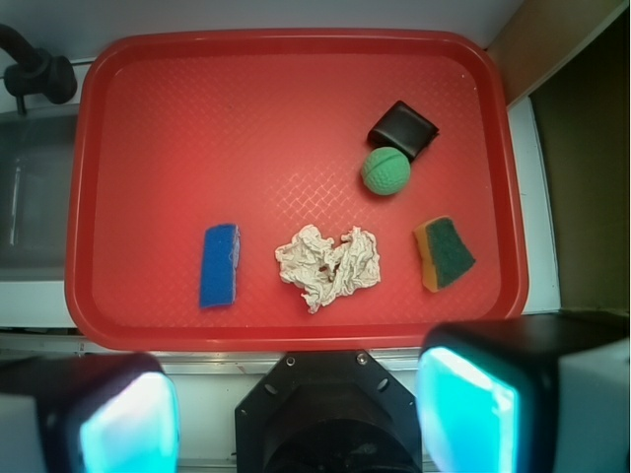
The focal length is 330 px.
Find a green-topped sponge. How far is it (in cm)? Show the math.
Position in the image: (445, 253)
Opposite edges: (421, 224), (455, 282)
Size in the image = √((455 - 421)² + (282 - 224)²) = 67 px
Physical size ≈ 5.6 cm
Depth = focal length · physical size / size in the image = 330 · 5.6 / 67 = 27.6 cm
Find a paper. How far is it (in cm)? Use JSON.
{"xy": [328, 265], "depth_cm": 27.5}
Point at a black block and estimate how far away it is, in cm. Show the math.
Position in the image: (402, 129)
Opposite edges: (381, 117), (421, 152)
Size in the image = √((421 - 381)² + (152 - 117)²) = 53 px
Physical size ≈ 4.8 cm
Depth = focal length · physical size / size in the image = 330 · 4.8 / 53 = 29.9 cm
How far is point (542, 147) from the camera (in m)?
0.31
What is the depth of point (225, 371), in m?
0.28
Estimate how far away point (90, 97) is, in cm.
29.4
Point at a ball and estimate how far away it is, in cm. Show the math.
Position in the image: (385, 170)
Opposite edges: (362, 171), (410, 171)
Size in the image = 410 - 362 = 48 px
Physical size ≈ 4.1 cm
Depth = focal length · physical size / size in the image = 330 · 4.1 / 48 = 28.2 cm
